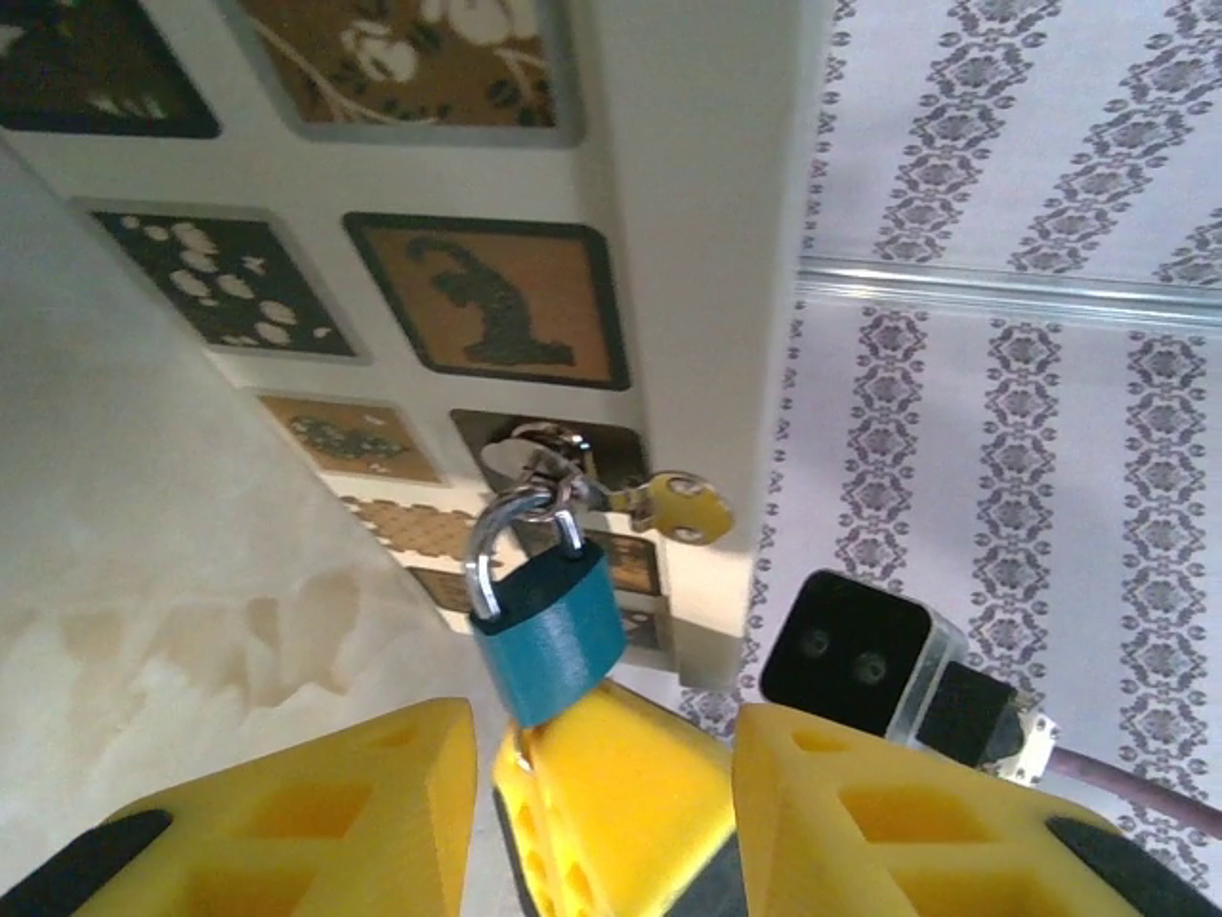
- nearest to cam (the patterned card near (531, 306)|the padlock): patterned card
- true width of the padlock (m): 0.024
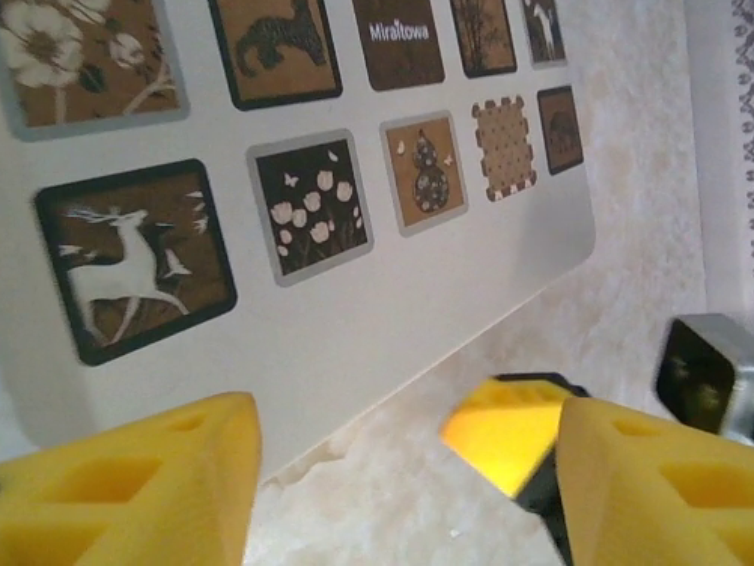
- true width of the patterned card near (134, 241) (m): 0.038
